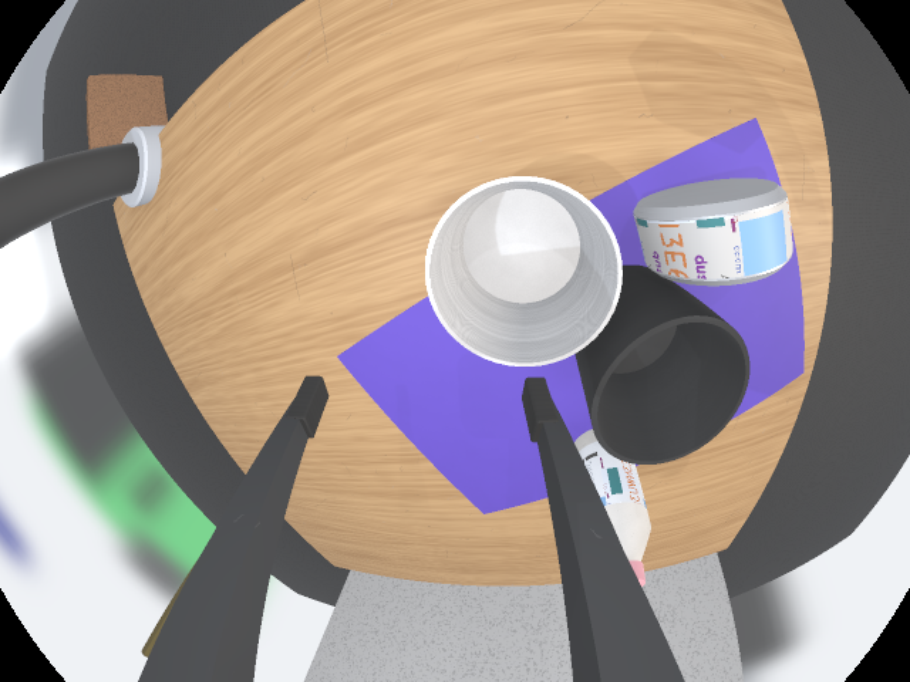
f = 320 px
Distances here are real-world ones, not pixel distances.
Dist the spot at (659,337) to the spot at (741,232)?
around 0.117 meters
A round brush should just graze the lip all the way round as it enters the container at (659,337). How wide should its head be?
around 0.078 meters
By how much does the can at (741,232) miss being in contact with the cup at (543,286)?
around 0.022 meters
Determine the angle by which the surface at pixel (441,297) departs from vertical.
around 2°
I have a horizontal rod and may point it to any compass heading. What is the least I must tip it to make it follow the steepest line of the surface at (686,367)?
around 89°
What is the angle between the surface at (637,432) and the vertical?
around 0°
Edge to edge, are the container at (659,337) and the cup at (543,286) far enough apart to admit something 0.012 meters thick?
no
